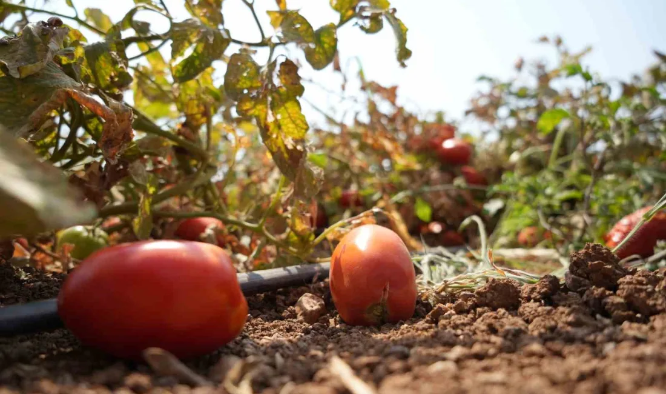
* **the small red tomato seen at (154, 299) depth (from camera):** 27.2 centimetres
* **camera-to-twig on soil seen at (172, 367) distance:** 25.4 centimetres
* **d(the small red tomato seen at (154, 299), the yellowing leaf seen at (322, 46)):** 18.1 centimetres
* **lens-to-point at (205, 327) distance:** 27.7 centimetres
* **range to the point at (103, 68):** 36.6 centimetres
